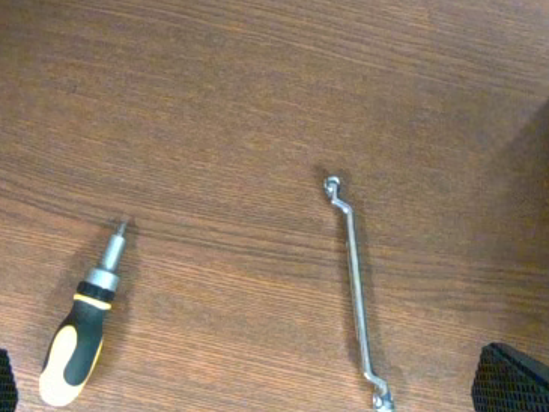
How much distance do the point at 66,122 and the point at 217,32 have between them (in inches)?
5.21

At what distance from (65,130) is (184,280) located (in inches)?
5.50

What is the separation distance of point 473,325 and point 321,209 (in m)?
0.133

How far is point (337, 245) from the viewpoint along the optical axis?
0.349m

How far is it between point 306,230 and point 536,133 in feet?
0.641

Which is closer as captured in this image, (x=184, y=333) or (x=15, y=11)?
(x=184, y=333)

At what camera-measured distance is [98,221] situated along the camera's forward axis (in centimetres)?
33.5

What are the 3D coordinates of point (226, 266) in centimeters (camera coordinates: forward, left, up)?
(33.8, 3.4, -4.2)

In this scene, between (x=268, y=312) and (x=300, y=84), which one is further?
(x=300, y=84)

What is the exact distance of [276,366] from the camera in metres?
0.329

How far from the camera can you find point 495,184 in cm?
37.0

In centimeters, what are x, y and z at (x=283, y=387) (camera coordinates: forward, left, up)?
(32.7, -0.5, -12.1)

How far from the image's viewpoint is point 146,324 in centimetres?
32.6

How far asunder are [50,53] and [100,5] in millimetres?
54

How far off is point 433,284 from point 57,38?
33.2 cm

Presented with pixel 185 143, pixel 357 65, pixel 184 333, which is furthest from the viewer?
pixel 357 65

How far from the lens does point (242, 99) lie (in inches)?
14.32

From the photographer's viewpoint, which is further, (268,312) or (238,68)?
(238,68)

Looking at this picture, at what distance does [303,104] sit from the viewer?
36.8 centimetres

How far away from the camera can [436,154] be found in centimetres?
37.1

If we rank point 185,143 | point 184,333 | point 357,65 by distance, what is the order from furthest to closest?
point 357,65, point 185,143, point 184,333

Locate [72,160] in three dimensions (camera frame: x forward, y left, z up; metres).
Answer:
(0.342, 0.145, 0.033)

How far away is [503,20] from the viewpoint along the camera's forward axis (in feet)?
1.310
